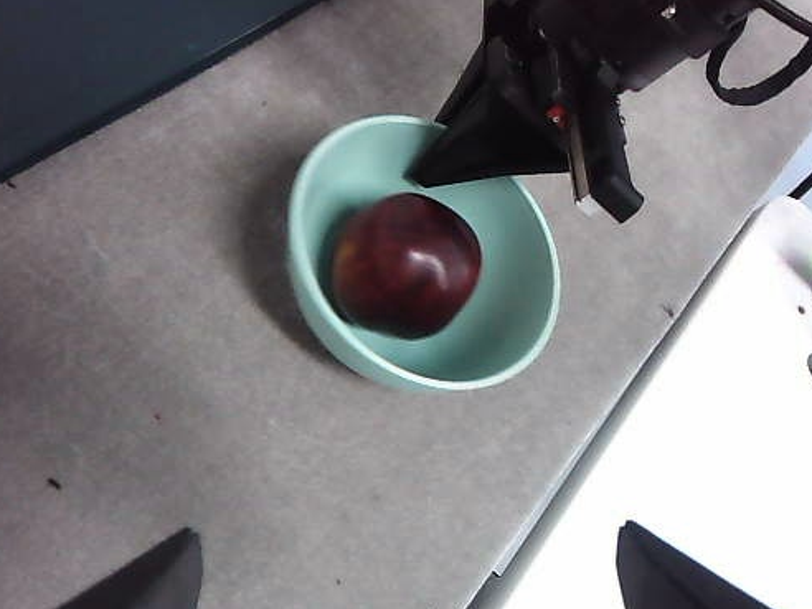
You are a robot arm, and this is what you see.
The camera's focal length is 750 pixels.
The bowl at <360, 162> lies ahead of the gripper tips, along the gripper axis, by 23.5 centimeters.
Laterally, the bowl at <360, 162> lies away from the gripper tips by 2.4 centimeters to the left.
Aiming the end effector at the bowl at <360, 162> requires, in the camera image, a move up.
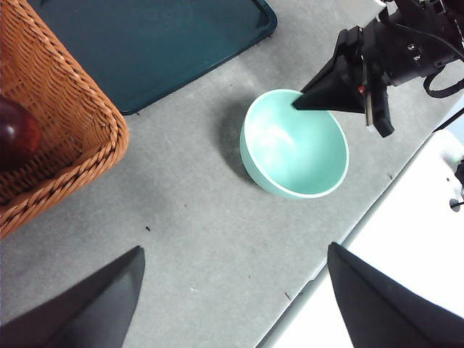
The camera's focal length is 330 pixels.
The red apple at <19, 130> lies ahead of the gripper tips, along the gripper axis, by 14.0 centimeters.
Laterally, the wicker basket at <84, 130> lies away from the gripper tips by 13.8 centimeters to the left.
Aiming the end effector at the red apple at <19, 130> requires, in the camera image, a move up.
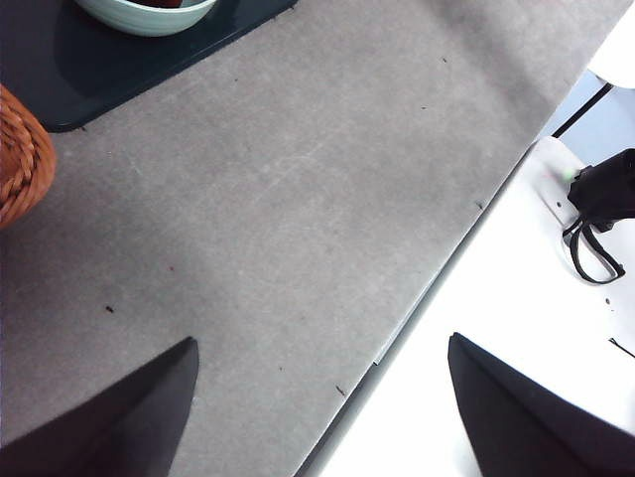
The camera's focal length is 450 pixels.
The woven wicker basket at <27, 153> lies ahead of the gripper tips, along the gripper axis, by 11.8 centimeters.
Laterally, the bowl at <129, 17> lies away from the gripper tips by 12.9 centimeters to the left.
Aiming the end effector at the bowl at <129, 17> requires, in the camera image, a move up.
